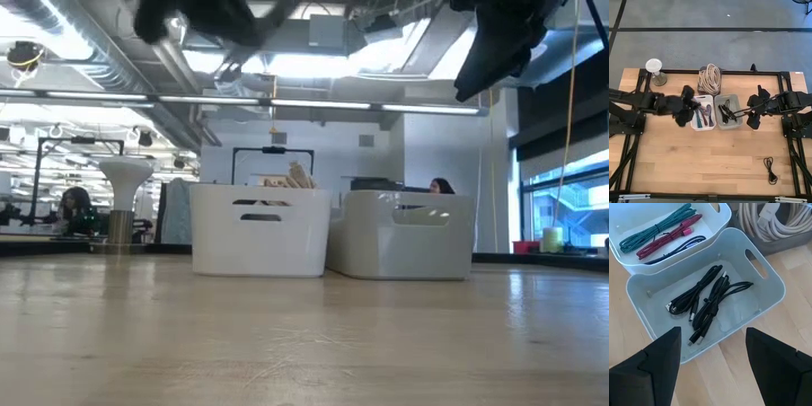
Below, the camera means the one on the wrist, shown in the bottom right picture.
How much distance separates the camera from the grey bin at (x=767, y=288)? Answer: approximately 28.7 cm
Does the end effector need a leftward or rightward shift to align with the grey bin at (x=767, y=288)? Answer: right
